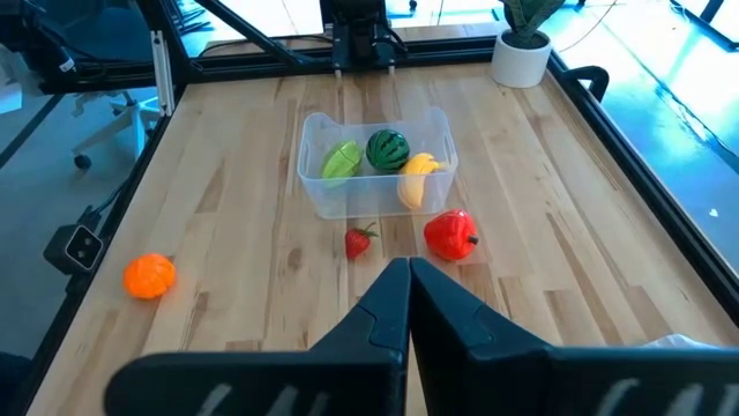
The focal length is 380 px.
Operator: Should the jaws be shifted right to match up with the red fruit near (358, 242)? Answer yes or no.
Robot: No.
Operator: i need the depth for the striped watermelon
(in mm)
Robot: 531
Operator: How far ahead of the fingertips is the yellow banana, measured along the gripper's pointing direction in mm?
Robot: 352
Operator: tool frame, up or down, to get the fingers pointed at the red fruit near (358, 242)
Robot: down
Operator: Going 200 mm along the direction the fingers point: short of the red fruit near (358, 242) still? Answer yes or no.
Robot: Yes.
